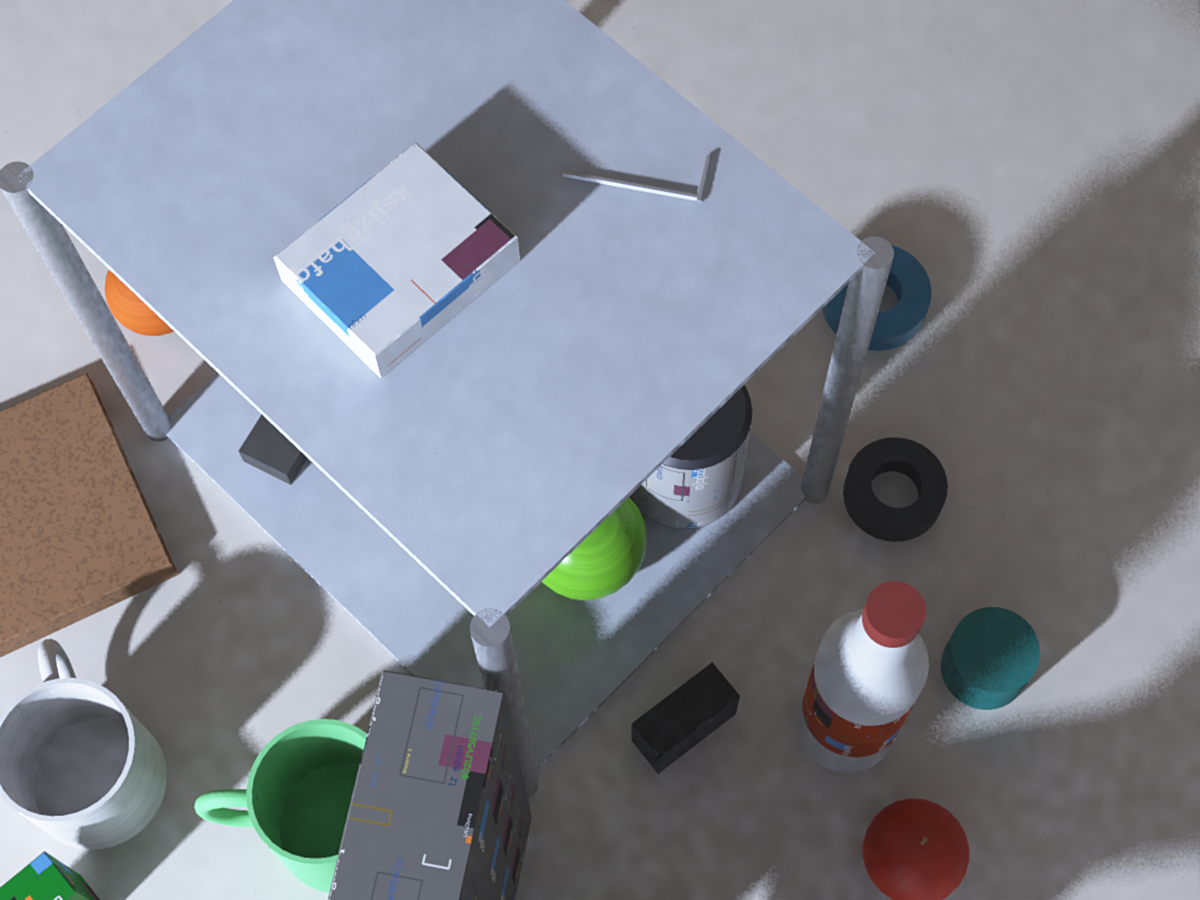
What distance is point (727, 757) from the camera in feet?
3.835

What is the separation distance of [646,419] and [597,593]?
0.278 m

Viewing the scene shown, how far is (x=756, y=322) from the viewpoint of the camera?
0.922 meters

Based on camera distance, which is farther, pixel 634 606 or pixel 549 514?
pixel 634 606

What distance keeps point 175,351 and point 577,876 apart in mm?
435

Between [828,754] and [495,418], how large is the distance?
1.164 ft

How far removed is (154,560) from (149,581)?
0.051 ft

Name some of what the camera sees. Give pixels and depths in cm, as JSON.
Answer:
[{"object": "mug", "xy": [78, 759], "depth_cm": 116.9}]

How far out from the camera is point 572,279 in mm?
932

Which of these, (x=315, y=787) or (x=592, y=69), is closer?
(x=592, y=69)

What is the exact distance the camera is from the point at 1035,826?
1.151m

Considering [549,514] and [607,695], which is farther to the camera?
[607,695]

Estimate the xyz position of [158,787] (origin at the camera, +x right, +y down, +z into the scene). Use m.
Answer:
(-0.262, 0.201, 1.149)

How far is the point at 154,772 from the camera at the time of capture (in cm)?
113.7

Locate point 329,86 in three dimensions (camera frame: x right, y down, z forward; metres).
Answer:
(-0.136, -0.183, 0.975)

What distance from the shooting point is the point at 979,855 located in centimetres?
114.5

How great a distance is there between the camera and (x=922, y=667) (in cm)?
103.3

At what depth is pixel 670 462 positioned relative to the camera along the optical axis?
1120mm
